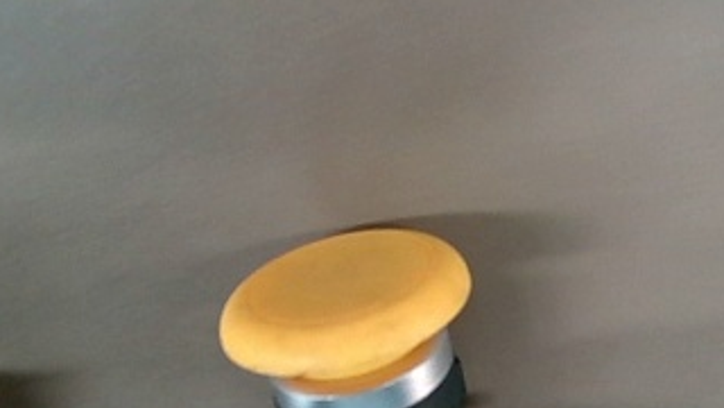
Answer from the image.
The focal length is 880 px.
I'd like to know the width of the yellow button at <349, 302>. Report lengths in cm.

about 3.8 cm

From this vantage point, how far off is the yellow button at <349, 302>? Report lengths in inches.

about 5.1 in

